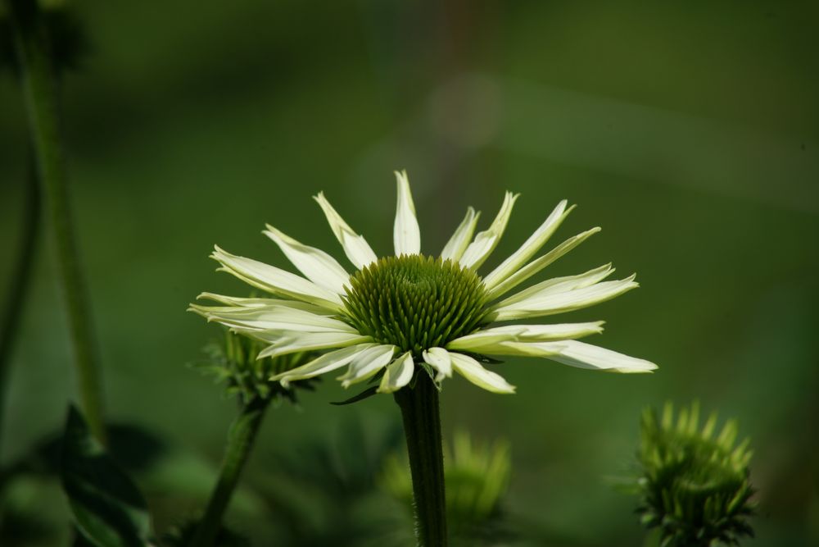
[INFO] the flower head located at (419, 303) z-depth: 29.2 centimetres.
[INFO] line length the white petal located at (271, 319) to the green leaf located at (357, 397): 2.6 centimetres.
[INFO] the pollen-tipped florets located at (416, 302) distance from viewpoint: 29.5 centimetres.
